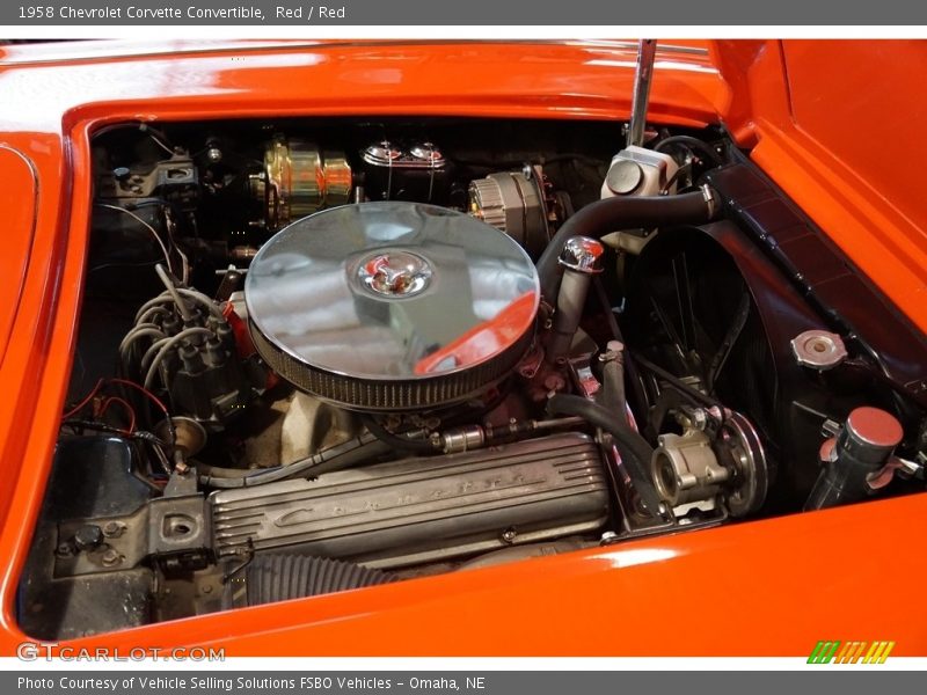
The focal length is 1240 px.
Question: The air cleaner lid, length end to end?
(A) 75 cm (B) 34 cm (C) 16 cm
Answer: B

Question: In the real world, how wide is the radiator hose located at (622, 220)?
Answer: 4 cm

